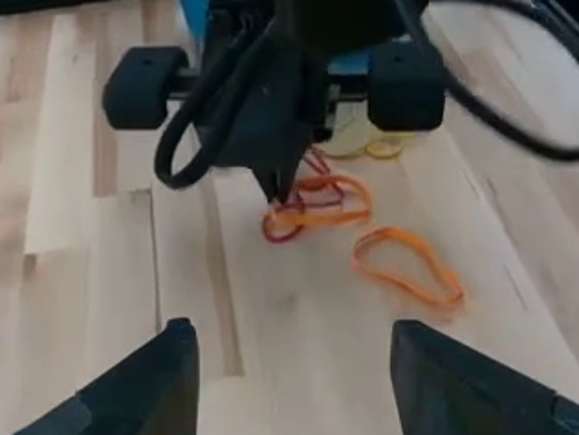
### nearer the camera? the spot at pixel <152, 184> or the spot at pixel <565, 423>
spot at pixel <565, 423>

### nearer the camera? the spot at pixel <387, 318> or the spot at pixel <347, 8>
spot at pixel <347, 8>

### nearer the camera? the spot at pixel <246, 145> or the spot at pixel <398, 356>
spot at pixel <398, 356>

### Estimate the camera's range to the spot at pixel <343, 144>. Use mm.
442

